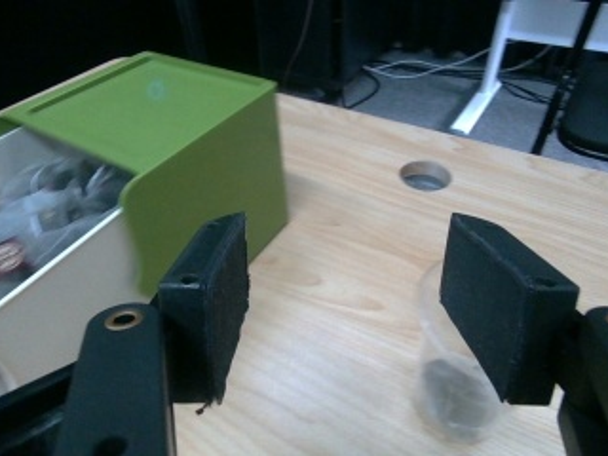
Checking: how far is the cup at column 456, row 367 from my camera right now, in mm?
182 millimetres
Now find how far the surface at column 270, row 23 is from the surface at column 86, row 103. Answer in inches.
54.0 inches
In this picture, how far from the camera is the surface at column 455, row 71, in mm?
1935 millimetres
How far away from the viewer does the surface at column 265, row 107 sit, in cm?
27.6 centimetres
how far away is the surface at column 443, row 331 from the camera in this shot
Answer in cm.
19.0 centimetres
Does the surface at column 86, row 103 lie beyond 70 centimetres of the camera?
no
